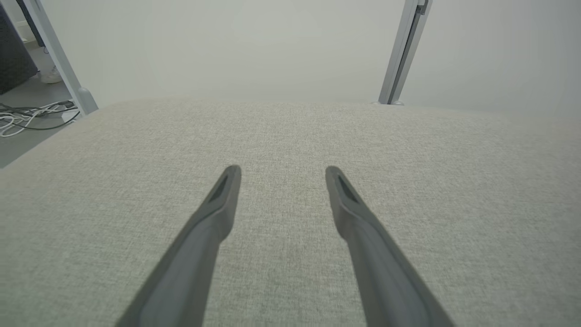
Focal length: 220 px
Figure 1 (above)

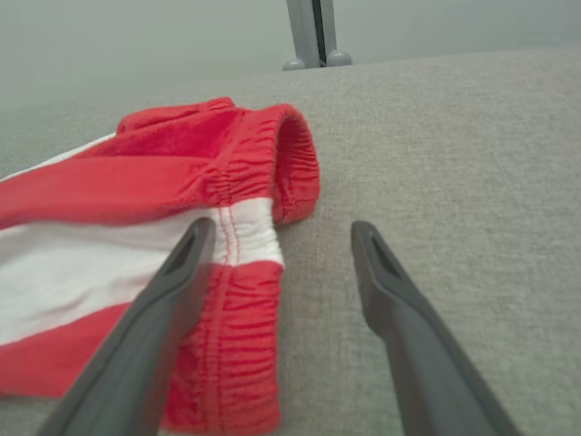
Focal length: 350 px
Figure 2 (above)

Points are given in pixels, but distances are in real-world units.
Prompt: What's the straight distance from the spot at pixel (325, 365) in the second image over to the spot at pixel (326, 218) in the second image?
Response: The Euclidean distance from the spot at pixel (325, 365) in the second image to the spot at pixel (326, 218) in the second image measures 62 mm.

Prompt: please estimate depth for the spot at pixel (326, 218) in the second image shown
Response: The z-distance from the camera to the spot at pixel (326, 218) in the second image shown is 151 mm.

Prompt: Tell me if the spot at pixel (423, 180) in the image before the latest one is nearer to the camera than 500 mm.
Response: Yes

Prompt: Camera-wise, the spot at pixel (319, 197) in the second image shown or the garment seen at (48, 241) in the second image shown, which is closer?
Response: Out of the spot at pixel (319, 197) in the second image shown and the garment seen at (48, 241) in the second image shown, closest to the camera is the garment seen at (48, 241) in the second image shown.

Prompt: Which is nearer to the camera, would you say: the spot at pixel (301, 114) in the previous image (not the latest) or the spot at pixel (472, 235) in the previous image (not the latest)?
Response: Of the spot at pixel (301, 114) in the previous image (not the latest) and the spot at pixel (472, 235) in the previous image (not the latest), the shallower in depth is the spot at pixel (472, 235) in the previous image (not the latest).

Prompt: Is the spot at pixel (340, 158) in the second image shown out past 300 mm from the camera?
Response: No

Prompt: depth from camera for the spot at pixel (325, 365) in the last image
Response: From the lens, the spot at pixel (325, 365) in the last image is about 111 mm away.

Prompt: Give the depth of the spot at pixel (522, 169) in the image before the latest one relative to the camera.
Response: From where the picture was taken, the spot at pixel (522, 169) in the image before the latest one is about 223 mm away.

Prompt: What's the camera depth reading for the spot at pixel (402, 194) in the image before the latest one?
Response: The depth of the spot at pixel (402, 194) in the image before the latest one is 198 mm.

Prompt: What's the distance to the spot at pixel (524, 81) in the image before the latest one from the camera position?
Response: The spot at pixel (524, 81) in the image before the latest one is at a depth of 593 mm.

